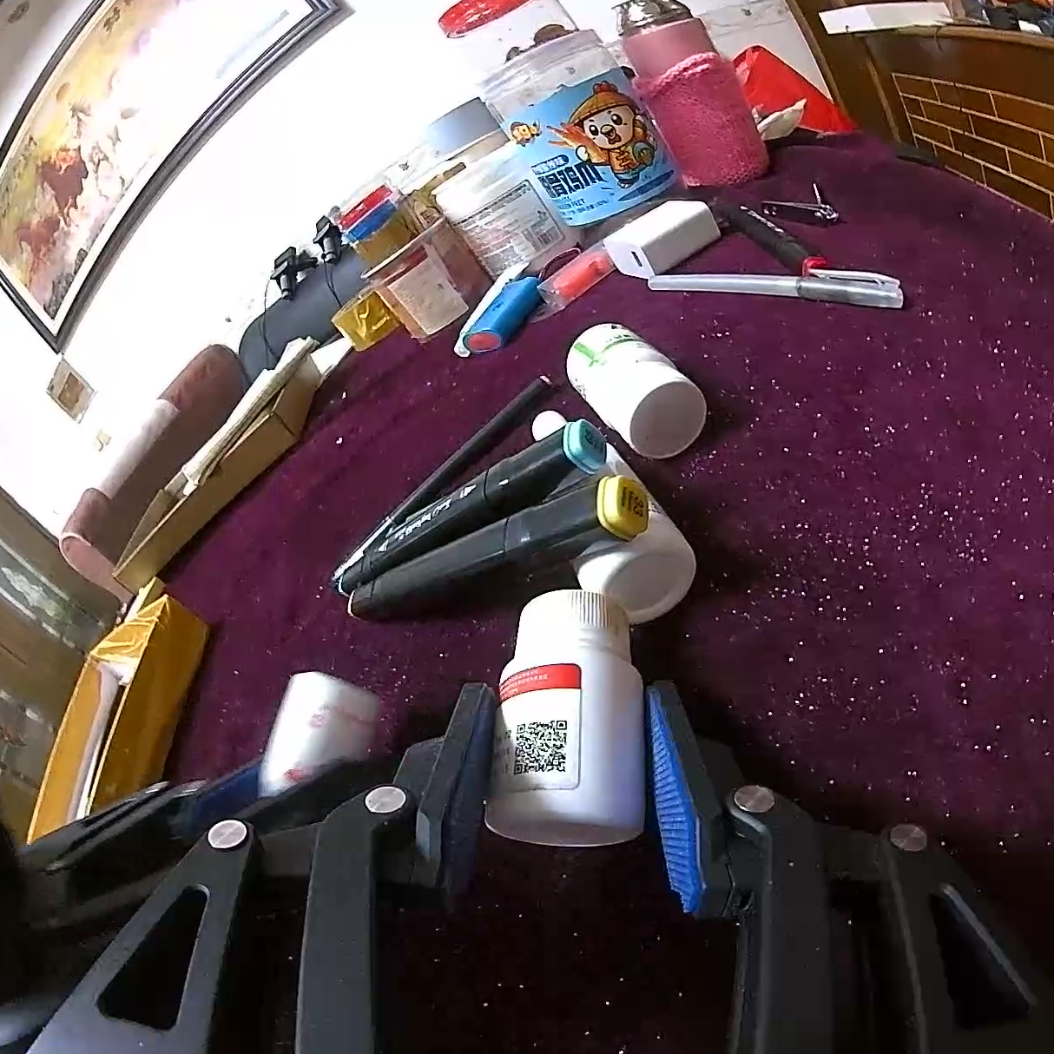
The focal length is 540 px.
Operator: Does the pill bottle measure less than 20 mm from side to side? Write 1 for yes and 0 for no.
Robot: 0
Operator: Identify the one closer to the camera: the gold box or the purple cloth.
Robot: That would be the purple cloth.
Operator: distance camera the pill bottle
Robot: Close to 106 mm.
